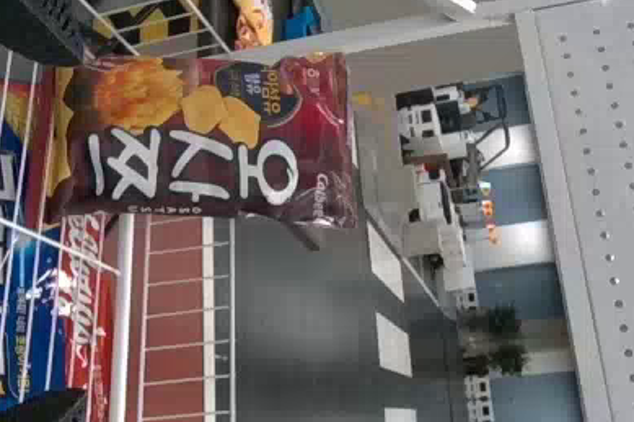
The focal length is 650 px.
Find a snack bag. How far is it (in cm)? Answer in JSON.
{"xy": [160, 137], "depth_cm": 46.4}
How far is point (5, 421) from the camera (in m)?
0.142
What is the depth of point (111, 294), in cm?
52.8
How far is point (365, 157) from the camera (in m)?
6.416
